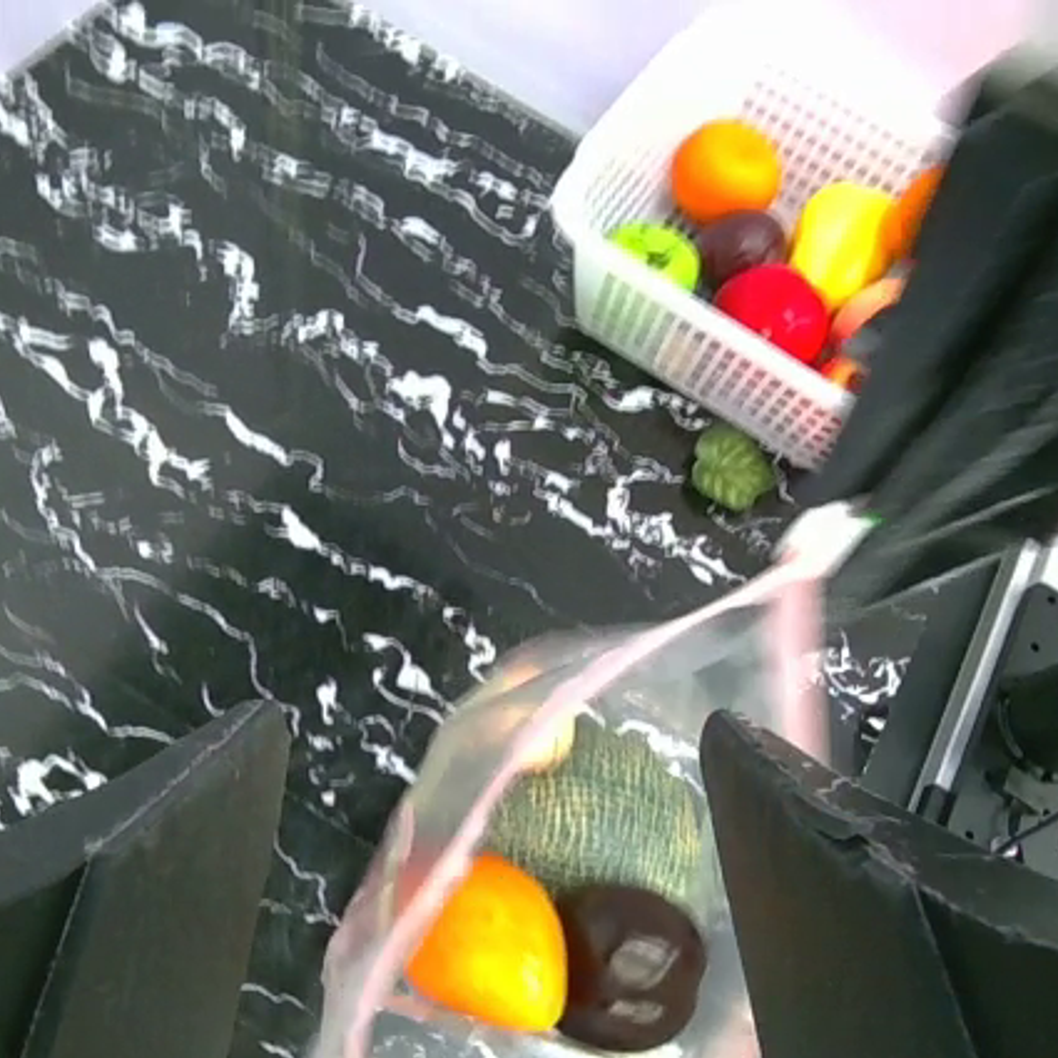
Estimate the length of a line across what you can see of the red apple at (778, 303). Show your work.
Actual size ≈ 6.7 cm
Opposite edges: (737, 276), (826, 335)
Size in the image = √((826 − 737)² + (335 − 276)²) = 107 px
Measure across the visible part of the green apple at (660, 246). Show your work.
Actual size ≈ 5.3 cm
Opposite edges: (626, 225), (697, 270)
Size in the image = √((697 − 626)² + (270 − 225)²) = 84 px
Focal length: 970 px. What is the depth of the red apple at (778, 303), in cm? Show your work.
Depth = focal length × actual size ÷ size in the image = 970 × 6.7 ÷ 107 = 60.7 cm
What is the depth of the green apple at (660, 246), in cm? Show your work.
Depth = focal length × actual size ÷ size in the image = 970 × 5.3 ÷ 84 = 61.2 cm
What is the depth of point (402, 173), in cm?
67.5
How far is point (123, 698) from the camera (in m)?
0.51
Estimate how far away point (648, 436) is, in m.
0.63
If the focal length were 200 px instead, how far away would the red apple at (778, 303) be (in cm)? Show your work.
Depth = focal length × actual size ÷ size in the image = 200 × 6.7 ÷ 107 = 12.5 cm
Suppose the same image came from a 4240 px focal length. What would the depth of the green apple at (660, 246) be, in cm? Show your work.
Depth = focal length × actual size ÷ size in the image = 4240 × 5.3 ÷ 84 = 267.5 cm
